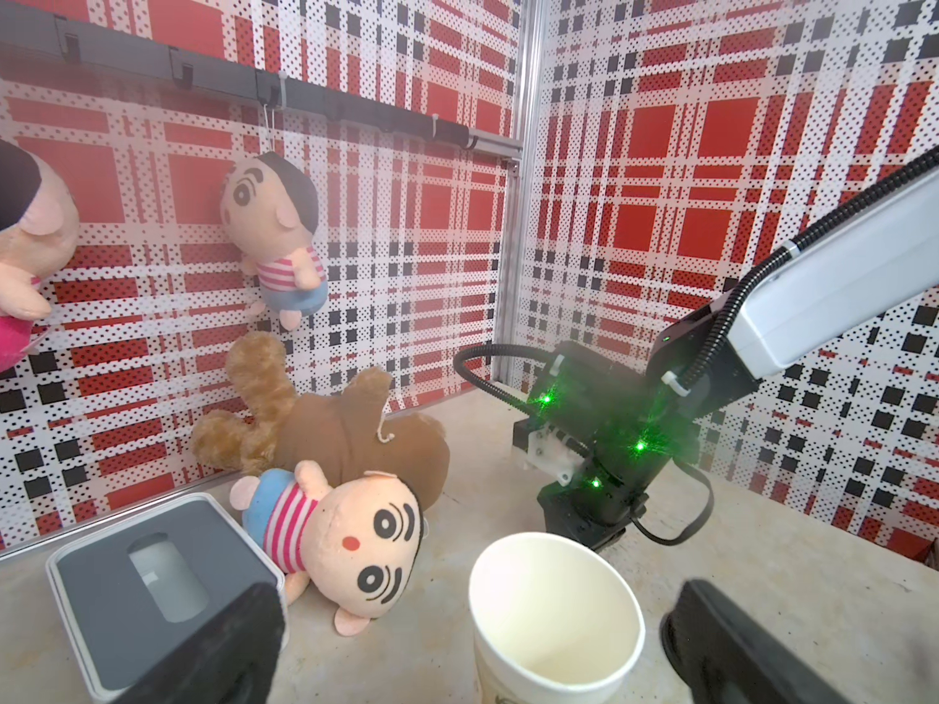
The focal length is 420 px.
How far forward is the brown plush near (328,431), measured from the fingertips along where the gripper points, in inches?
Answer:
around 12.5 in
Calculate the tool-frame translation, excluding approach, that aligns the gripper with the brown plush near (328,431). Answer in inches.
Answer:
left: 6.4 in, down: 7.0 in
